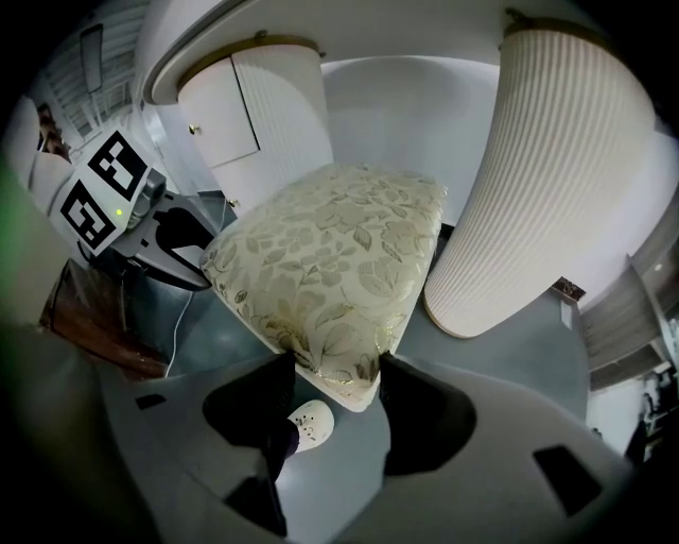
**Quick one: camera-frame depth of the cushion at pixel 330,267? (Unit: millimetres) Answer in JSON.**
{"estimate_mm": 114}

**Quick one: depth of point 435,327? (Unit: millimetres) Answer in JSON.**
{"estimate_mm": 479}

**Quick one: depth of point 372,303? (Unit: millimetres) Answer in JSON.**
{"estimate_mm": 101}

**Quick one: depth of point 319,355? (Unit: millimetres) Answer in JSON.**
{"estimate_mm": 91}

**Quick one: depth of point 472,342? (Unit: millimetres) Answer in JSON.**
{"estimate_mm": 424}

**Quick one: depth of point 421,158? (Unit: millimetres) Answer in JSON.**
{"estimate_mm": 501}

